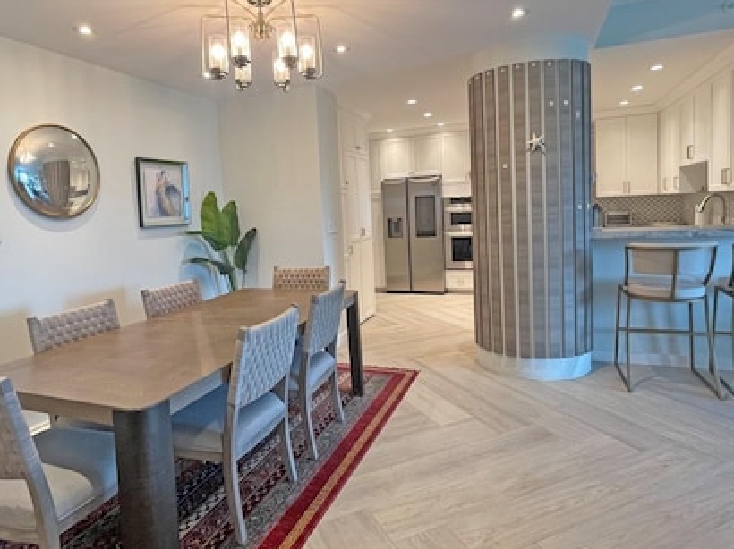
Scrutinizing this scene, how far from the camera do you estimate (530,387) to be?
3442 mm

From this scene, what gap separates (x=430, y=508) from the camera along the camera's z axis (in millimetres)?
2143

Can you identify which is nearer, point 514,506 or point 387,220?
point 514,506

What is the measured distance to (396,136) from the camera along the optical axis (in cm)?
686

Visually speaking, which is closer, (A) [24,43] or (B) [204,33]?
(B) [204,33]

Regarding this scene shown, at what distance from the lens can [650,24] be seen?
3.48 m

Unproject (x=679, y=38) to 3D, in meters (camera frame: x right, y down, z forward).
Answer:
(2.31, -1.78, 3.45)

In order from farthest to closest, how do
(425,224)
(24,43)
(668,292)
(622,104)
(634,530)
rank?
(425,224), (622,104), (668,292), (24,43), (634,530)

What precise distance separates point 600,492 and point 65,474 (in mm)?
2193

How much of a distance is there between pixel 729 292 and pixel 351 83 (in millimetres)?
3223

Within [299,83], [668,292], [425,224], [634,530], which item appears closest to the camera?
[634,530]

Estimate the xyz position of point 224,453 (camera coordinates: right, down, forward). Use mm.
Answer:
(-572, 698, 1865)

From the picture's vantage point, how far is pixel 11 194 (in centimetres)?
263

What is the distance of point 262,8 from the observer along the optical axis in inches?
91.2

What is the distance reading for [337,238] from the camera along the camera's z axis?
465 cm

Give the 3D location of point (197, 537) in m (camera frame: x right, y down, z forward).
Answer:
(-0.71, 1.08, 1.97)

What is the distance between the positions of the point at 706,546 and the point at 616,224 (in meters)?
5.05

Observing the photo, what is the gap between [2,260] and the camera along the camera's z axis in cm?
261

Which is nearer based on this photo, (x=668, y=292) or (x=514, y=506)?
(x=514, y=506)

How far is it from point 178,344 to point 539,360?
2.59 meters

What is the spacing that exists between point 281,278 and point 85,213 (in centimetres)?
147

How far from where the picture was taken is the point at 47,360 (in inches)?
75.8

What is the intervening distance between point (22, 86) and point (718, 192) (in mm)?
5364
